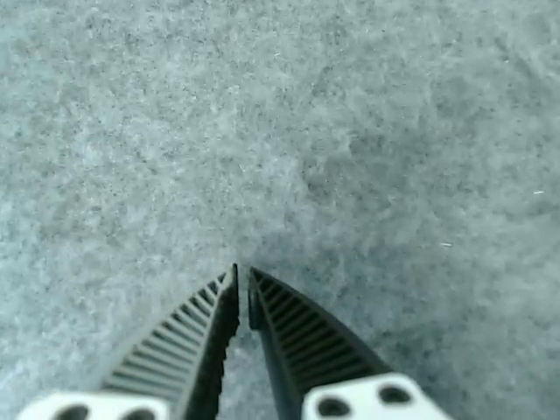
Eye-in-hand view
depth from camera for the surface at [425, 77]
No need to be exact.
approx. 16 cm
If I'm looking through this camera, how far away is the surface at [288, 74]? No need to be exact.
approx. 16 cm
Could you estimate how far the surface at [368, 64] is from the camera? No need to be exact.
approx. 16 cm
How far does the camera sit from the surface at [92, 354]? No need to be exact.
approx. 15 cm
